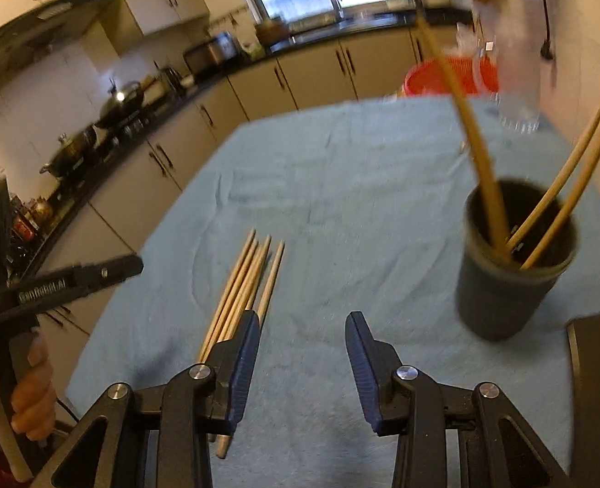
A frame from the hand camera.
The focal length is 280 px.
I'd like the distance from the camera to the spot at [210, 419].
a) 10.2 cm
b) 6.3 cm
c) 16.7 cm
b
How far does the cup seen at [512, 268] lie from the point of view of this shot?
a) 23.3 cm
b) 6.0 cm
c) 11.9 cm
c
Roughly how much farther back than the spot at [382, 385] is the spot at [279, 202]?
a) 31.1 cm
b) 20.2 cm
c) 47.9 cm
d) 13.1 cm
a
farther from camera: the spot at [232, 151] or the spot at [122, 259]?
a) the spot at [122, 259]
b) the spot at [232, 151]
b
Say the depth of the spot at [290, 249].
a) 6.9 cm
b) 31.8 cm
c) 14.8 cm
b
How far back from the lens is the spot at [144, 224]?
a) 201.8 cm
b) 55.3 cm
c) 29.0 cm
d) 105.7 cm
d
